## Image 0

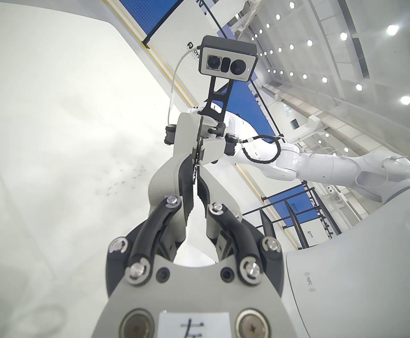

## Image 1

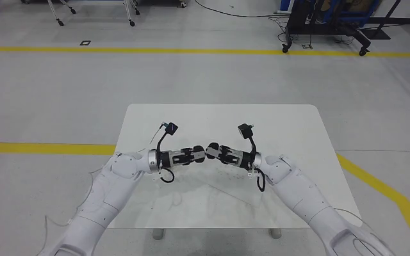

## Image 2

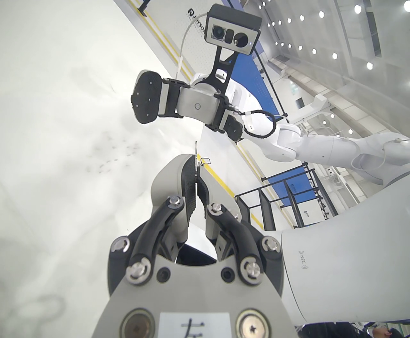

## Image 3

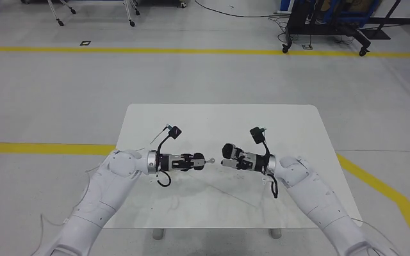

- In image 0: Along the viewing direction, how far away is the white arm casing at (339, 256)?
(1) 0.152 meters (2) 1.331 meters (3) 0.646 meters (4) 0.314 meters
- (4)
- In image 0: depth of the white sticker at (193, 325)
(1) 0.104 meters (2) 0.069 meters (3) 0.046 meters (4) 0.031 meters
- (3)
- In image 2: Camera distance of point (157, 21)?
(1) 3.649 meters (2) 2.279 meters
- (2)
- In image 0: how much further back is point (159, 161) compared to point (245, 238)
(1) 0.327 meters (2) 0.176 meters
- (1)
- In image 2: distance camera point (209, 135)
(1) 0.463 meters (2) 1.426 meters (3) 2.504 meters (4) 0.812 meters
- (3)
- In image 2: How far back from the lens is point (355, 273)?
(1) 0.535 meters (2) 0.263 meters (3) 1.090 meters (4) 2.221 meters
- (2)
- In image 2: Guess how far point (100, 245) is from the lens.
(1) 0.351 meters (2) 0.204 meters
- (2)
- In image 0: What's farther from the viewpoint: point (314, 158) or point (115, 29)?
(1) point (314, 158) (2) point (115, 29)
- (2)
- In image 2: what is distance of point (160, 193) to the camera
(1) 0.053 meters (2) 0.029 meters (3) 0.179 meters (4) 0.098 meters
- (4)
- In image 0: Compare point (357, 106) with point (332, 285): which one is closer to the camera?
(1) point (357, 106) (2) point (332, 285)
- (2)
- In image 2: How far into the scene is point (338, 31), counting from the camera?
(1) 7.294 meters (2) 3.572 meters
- (2)
